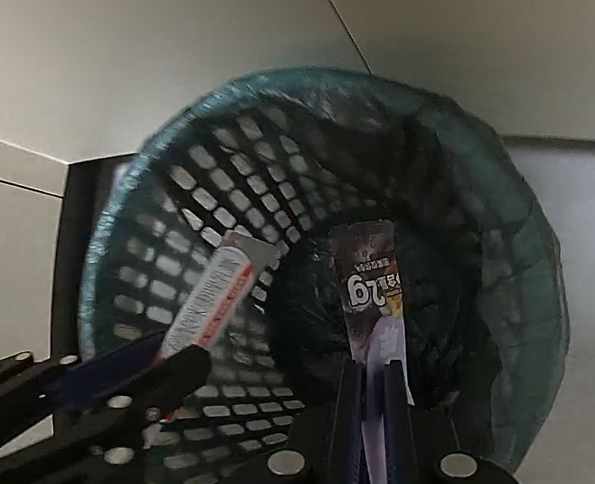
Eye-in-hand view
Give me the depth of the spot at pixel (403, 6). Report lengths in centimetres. 19.2 cm.
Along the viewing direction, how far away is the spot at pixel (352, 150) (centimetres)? 28.9 cm.
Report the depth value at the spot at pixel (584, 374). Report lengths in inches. 14.0 in.
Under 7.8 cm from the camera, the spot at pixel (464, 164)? No.
